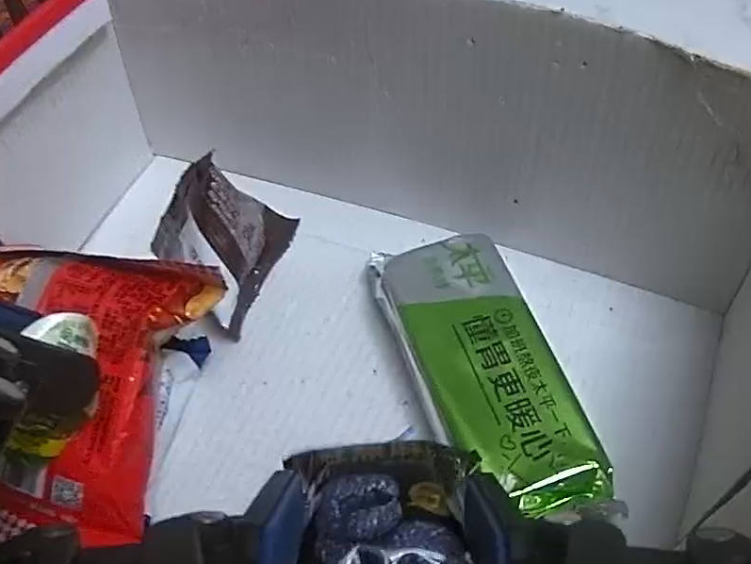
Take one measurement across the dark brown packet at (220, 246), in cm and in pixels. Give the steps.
Real size ≈ 4.9 cm
Opposite edges: (164, 215), (270, 274)
Apparent size = √((270 − 164)² + (274 − 215)²) = 121 px
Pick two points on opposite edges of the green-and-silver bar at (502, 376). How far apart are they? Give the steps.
Real size ≈ 4.7 cm
Opposite edges: (428, 417), (552, 350)
Apparent size = √((552 − 428)² + (417 − 350)²) = 141 px
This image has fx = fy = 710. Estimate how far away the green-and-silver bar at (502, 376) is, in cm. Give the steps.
Distance = focal length × real size / apparent size = 710 × 4.7 / 141 = 23.7 cm
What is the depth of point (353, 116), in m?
0.263
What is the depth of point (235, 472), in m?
0.234
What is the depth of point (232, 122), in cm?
29.0
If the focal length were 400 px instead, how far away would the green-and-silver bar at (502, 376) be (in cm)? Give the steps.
Distance = focal length × real size / apparent size = 400 × 4.7 / 141 = 13.3 cm
